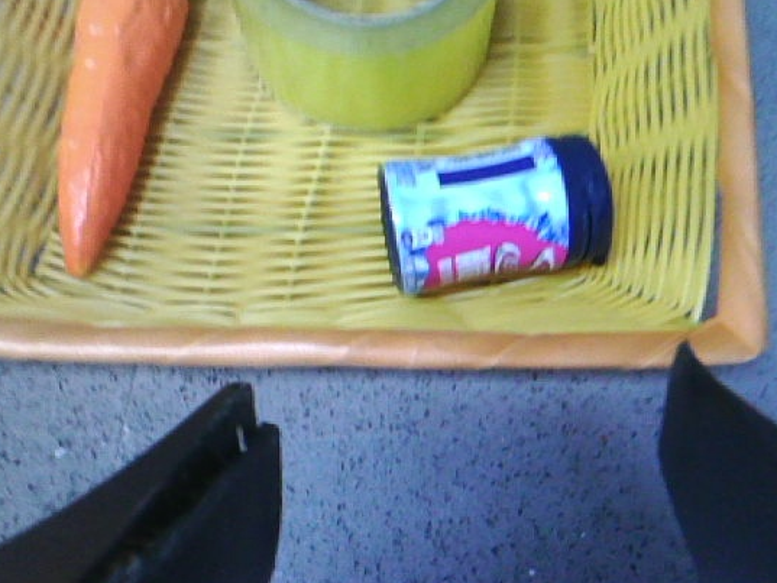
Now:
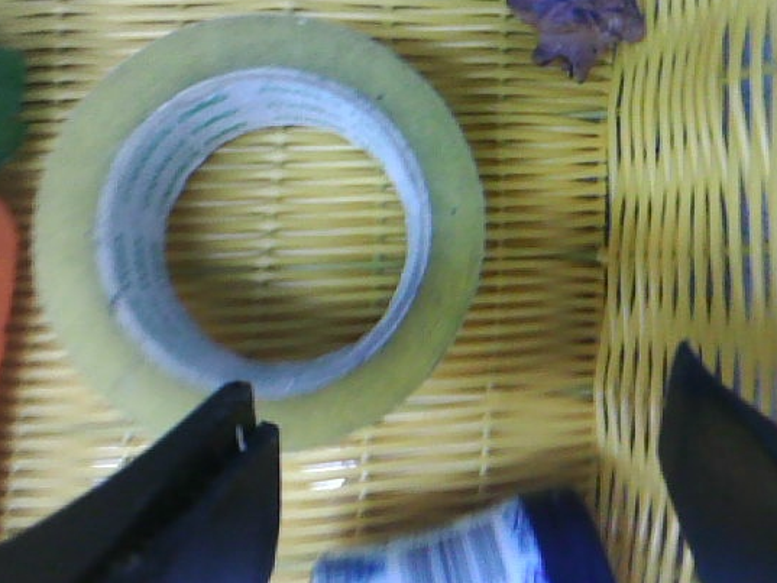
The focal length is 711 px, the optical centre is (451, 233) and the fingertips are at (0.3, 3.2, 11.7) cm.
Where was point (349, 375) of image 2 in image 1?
[413, 19]
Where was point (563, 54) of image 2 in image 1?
out of view
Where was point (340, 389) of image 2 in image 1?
[408, 26]
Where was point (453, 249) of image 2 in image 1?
out of view
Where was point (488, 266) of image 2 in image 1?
[509, 49]
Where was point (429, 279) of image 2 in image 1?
out of view
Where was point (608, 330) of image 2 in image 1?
[598, 89]
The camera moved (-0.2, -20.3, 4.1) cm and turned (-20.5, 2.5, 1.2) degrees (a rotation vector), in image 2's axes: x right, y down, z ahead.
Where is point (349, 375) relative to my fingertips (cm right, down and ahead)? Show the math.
Same point in image 1: (413, 19)
Lens distortion: small
With the camera's turn undone = (413, 19) rotated by (20.5, -2.5, -1.2) degrees = (362, -308)
Disparity in y = -308 − 375 = -683 px
Pixels from centre = -308 − 233 = -541 px
Depth = (focal length × move down − pixels from centre × move ahead) ÷ disparity = (711 × (-20.3) − (-541) × 4.1) ÷ (-683) = (-14433.3 − (-2218.1)) ÷ (-683) = -12215.2 ÷ (-683) = 17.9 cm
Right of the camera = (x − centre x) × depth ÷ focal length = (349 − 451) × 17.9 ÷ 711 = -2.6 cm
Down from the camera = (y − centre y) × depth ÷ focal length = (375 − 233) × 17.9 ÷ 711 = 3.6 cm
From the fingertips = (right, down, depth) − fingertips = (-2.6, 3.6, 17.9) − (0.3, 3.2, 11.7) = (-2.9, 0.4, 6.2) cm
If I closed now, would that point be between the fingertips? no
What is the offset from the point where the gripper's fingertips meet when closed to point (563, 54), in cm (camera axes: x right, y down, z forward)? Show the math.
Same point in image 1: out of view, so can't triangulate
Estimated depth ≈ 22.6 cm
Right of the camera = (x − centre x) × depth ÷ focal length = (563 − 451) × 22.6 ÷ 711 = 3.6 cm
Down from the camera = (y − centre y) × depth ÷ focal length = (54 − 233) × 22.6 ÷ 711 = -5.7 cm
From the fingertips = (right, down, depth) − fingertips = (3.6, -5.7, 22.6) − (0.3, 3.2, 11.7) = (3.3, -8.9, 10.9) cm
If I closed now, would that point be between the fingertips? no
